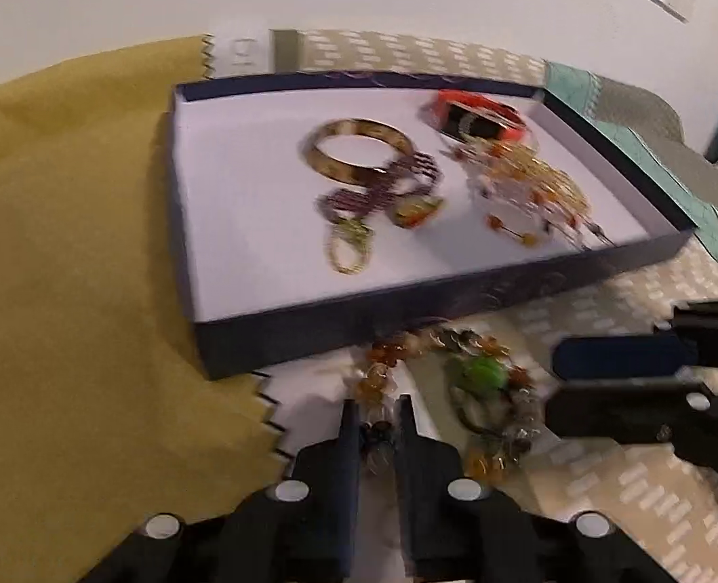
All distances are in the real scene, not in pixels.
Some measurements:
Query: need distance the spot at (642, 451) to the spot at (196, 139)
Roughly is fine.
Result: Approximately 28 centimetres.
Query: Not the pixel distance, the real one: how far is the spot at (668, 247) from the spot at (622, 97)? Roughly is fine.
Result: About 37 centimetres.
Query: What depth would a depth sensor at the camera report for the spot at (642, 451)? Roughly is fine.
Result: It's about 13 centimetres away.
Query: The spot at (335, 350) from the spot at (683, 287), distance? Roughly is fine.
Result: About 23 centimetres.
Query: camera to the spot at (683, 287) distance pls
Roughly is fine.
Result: Somewhere near 21 centimetres.
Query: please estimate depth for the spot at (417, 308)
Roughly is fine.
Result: 14 centimetres, roughly.
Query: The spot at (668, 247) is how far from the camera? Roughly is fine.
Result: Roughly 20 centimetres from the viewpoint.
